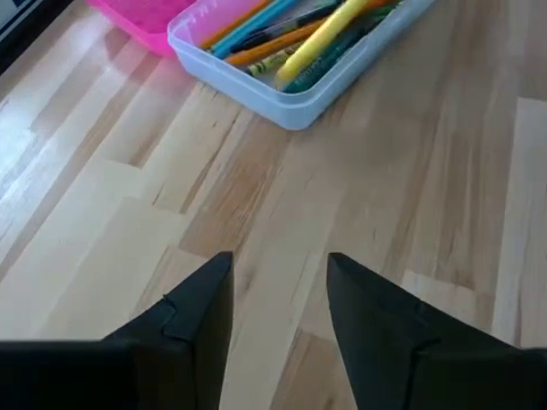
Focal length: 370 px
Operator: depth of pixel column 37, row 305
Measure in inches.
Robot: 8.1 inches
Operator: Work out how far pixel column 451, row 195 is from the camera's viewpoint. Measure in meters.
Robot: 0.223 meters
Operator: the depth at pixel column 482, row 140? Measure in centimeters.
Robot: 24.1 centimeters
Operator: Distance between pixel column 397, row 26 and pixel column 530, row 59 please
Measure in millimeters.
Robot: 98 millimeters
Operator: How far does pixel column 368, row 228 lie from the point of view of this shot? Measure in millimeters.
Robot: 216 millimeters
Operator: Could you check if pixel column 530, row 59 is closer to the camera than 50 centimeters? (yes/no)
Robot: yes
